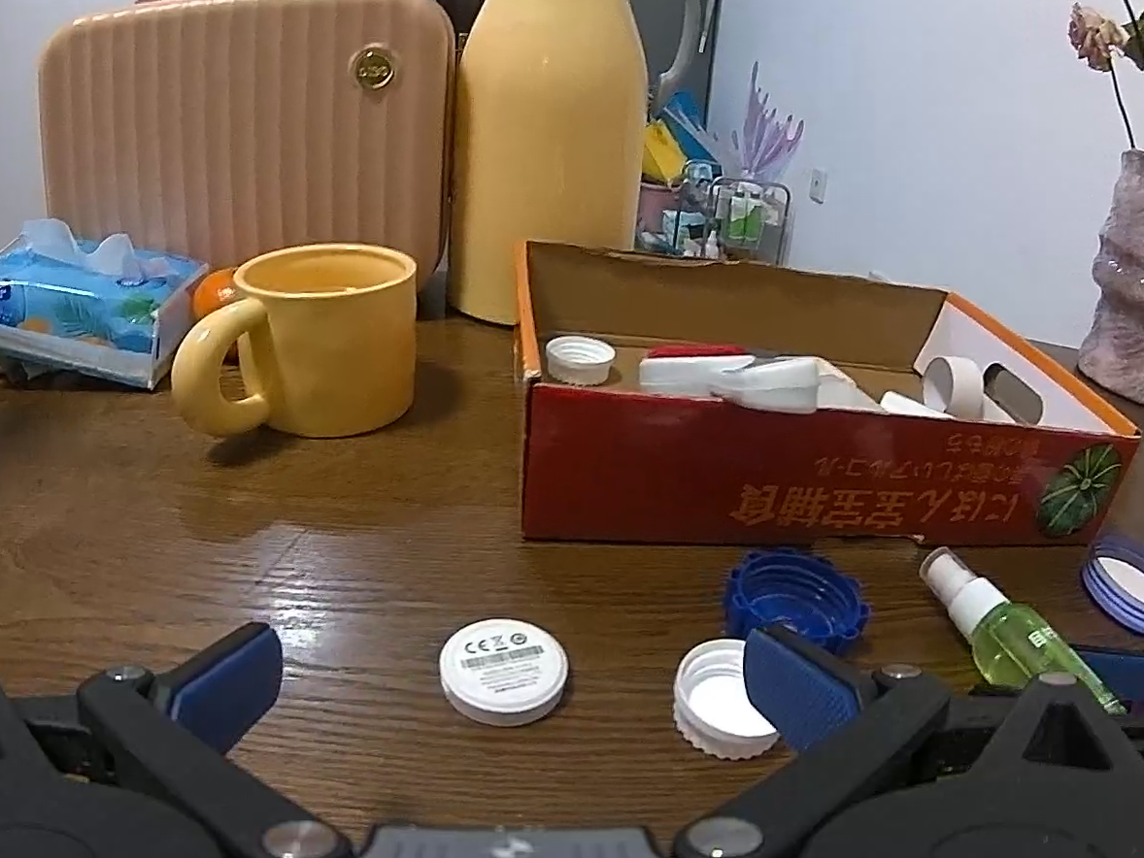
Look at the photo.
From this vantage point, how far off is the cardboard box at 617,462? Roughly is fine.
28 centimetres
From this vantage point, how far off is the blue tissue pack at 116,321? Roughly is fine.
37 centimetres
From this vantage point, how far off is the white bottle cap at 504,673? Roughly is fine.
22 centimetres
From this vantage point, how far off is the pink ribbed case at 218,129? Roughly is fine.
43 centimetres
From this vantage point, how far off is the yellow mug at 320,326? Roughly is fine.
33 centimetres
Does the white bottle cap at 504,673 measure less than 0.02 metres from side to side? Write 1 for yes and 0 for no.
0
